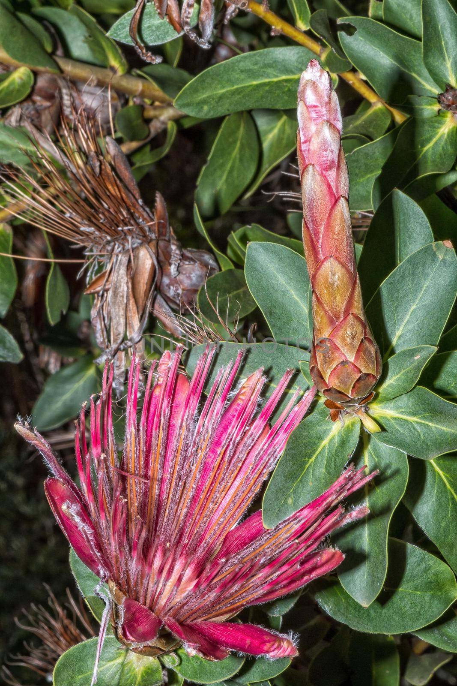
camera to the green leaf at (x=373, y=523) distance pls
287 mm
Looking at this photo, what's the depth of the pink petal at (x=246, y=639)?
275 mm
How much is the distance from the pink petal at (x=246, y=639) to the spot at (x=337, y=485)?
52 mm
Do you think the spot at (x=195, y=544) or the spot at (x=124, y=292) is closer to the camera?
the spot at (x=195, y=544)
How far is the spot at (x=442, y=495) from where the picture was taken?
295 mm
What's the z-distance of the spot at (x=337, y=485) from the camera?
276 mm
